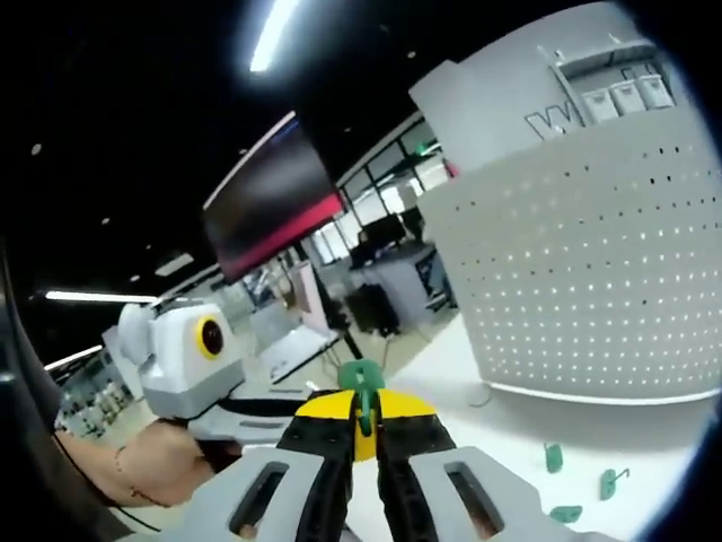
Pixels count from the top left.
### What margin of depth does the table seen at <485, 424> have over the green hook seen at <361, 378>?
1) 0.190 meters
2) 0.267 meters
1) 0.190 meters

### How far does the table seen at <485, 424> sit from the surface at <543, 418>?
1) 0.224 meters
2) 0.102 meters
2) 0.102 meters

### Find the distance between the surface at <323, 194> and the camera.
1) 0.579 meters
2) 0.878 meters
1) 0.579 meters

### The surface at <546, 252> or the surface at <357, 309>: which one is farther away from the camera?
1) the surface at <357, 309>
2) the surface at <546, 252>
1) the surface at <357, 309>

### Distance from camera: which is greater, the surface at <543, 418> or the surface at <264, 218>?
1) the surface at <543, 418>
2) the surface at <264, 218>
2) the surface at <264, 218>

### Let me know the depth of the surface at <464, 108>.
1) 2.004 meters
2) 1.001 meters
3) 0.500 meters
1) 2.004 meters

